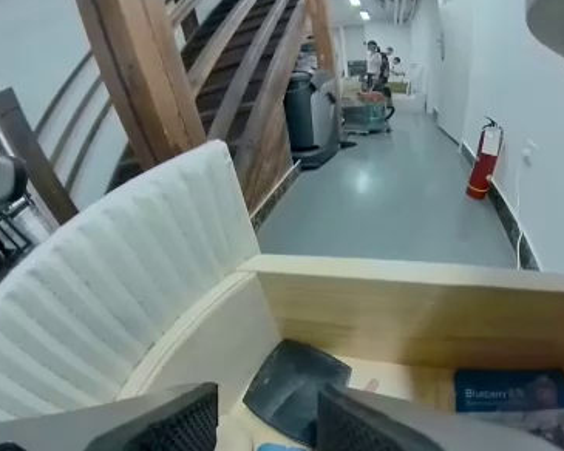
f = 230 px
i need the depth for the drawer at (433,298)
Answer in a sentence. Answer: The drawer at (433,298) has a depth from the camera of 11 centimetres.
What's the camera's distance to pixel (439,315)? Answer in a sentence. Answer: From the viewpoint of this photo, pixel (439,315) is 12 centimetres away.
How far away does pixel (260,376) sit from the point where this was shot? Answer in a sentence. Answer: Relative to the camera, pixel (260,376) sits at a depth of 16 centimetres.
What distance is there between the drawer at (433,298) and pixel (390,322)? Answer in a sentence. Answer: The estimated distance from pixel (390,322) to the drawer at (433,298) is 3 centimetres.
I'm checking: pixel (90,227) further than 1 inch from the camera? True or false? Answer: true
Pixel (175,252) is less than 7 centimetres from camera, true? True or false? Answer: false
